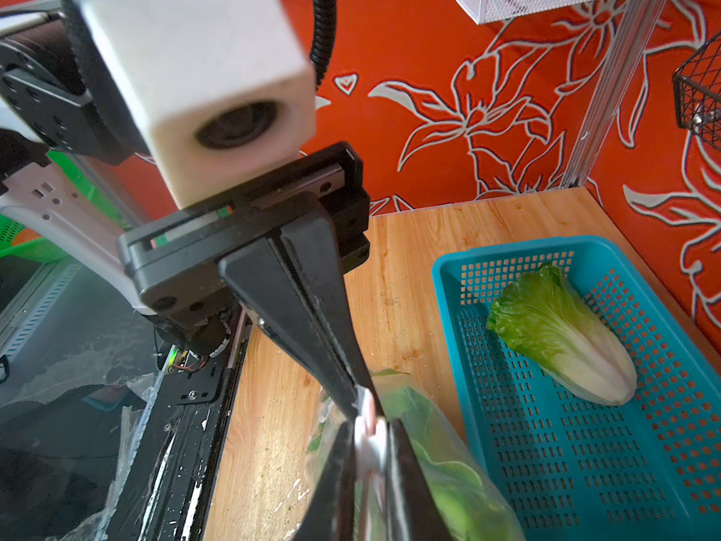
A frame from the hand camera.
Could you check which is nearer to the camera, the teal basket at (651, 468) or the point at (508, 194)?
The teal basket at (651, 468)
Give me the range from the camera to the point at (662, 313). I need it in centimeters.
About 34.7 cm
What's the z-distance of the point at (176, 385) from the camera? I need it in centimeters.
About 51.9 cm
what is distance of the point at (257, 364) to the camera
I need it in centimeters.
About 52.6 cm
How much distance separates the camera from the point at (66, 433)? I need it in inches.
About 20.1 in
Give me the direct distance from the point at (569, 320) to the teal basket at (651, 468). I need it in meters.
About 0.175 m
